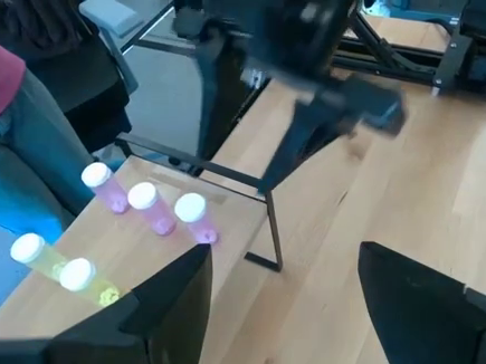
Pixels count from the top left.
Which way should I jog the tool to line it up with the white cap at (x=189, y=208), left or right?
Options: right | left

left

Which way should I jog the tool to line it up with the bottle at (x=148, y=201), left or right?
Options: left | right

left

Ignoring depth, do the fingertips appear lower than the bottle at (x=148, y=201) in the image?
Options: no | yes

yes

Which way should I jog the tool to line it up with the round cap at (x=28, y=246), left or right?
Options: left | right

left

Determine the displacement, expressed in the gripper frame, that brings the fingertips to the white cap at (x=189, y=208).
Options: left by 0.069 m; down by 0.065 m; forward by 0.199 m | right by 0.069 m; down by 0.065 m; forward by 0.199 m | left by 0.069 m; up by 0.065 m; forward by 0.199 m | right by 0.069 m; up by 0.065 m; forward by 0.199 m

left by 0.069 m; down by 0.065 m; forward by 0.199 m

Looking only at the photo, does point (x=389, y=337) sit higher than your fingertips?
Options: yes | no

no

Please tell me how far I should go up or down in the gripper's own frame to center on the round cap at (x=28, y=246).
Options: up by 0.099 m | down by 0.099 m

down by 0.099 m

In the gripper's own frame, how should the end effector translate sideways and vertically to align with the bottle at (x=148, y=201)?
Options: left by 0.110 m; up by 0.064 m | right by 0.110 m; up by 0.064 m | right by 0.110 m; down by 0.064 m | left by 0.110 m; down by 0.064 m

left by 0.110 m; down by 0.064 m

